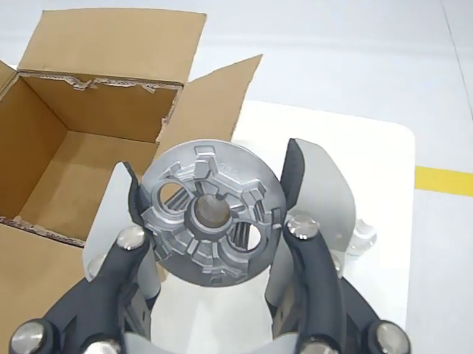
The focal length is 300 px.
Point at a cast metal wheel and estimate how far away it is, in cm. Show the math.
Position in the image: (212, 223)
Opposite edges: (212, 140), (212, 286)
Span in the image = 286 - 140 = 146 px
Real span ≈ 5.5 cm
Depth = focal length × real span / span in the image = 300 × 5.5 / 146 = 11.3 cm
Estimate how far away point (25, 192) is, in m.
0.52
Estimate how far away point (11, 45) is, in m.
1.93
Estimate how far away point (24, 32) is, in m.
1.99
